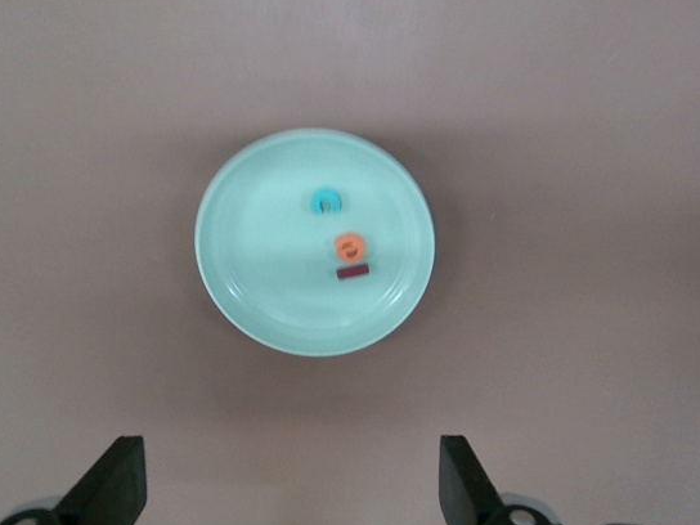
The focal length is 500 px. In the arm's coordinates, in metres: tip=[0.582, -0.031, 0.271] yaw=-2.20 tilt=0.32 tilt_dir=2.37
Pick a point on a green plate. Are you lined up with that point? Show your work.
Green plate: at (300, 188)
Going straight down, the gripper lands at: (327, 201)
Gap right in the image ≈ -0.023 m
Gap up in the image ≈ 0.011 m
Image right, in the arm's axes = (cos(yaw), sin(yaw)) = (cos(-2.20), sin(-2.20)) = (-0.589, -0.808)
Image up, in the arm's axes = (-sin(yaw), cos(yaw)) = (0.808, -0.589)
Move = gap right × image right + gap up × image up = -0.023 × (-0.589, -0.808) + 0.011 × (0.808, -0.589) = (0.022, 0.012) m
Goal = tip + move = (0.582, -0.031) + (0.022, 0.012) = (0.604, -0.019) m
Distance to move = √(0.022² + 0.012²) = 0.025 m
Lined up (within 0.02 m)? 0.025 ≥ 0.02, so no
